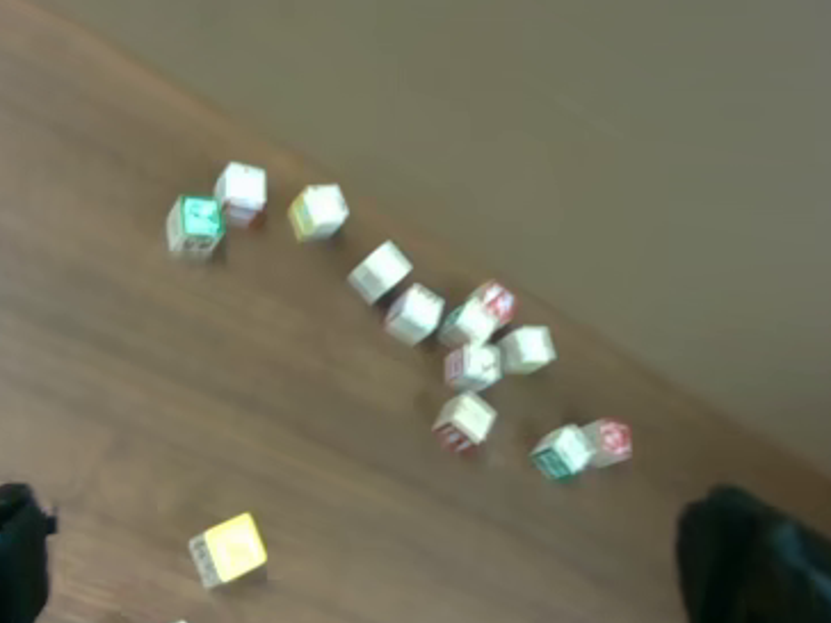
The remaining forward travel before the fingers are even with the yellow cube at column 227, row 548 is two hundred thirty-six millimetres.
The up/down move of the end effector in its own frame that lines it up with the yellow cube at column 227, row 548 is two hundred sixty-one millimetres down.
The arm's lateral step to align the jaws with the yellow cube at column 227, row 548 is eighty-six millimetres left.
